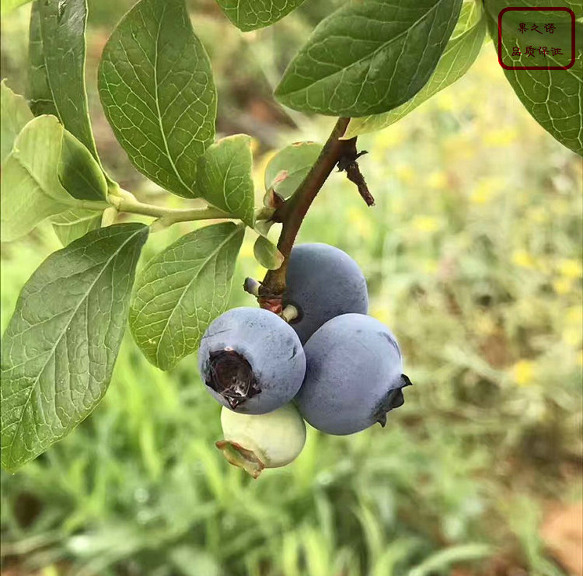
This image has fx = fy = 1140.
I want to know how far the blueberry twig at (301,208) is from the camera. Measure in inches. 6.1 inches
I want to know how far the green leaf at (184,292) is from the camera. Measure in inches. 6.6 inches
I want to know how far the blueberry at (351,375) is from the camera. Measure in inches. 6.2 inches
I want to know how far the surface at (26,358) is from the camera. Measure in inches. 6.5 inches
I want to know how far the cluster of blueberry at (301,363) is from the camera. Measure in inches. 6.1 inches
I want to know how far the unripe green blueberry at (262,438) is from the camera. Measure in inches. 6.2 inches
